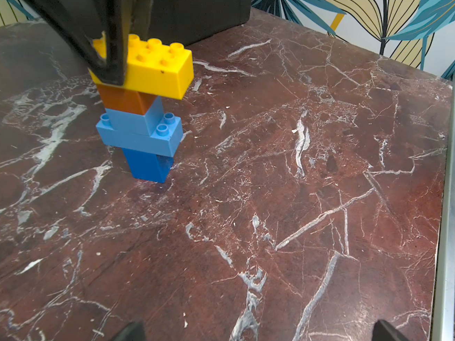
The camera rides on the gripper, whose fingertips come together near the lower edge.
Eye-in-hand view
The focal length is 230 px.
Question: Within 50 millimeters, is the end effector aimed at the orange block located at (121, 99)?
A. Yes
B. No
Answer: B.

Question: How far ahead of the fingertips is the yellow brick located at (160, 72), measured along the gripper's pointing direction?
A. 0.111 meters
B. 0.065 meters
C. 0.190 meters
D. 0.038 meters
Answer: A.

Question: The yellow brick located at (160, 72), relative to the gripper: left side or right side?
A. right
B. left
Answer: B.

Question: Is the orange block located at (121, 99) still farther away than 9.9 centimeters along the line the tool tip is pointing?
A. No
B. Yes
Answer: B.

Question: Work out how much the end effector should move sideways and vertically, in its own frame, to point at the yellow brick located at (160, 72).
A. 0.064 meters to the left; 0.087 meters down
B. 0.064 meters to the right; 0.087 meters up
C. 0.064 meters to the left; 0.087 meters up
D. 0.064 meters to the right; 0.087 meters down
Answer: C.

